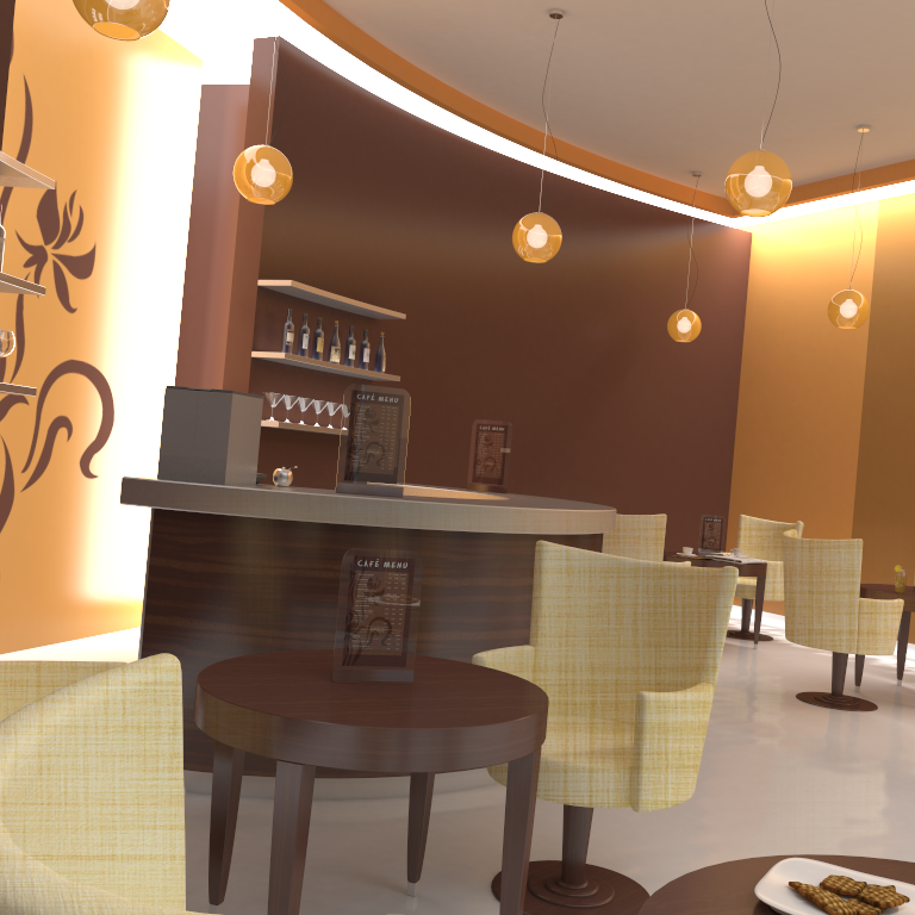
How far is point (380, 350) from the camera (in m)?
7.484
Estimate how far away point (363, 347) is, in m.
7.340
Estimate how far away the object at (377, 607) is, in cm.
267.6
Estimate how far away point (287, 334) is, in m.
6.603
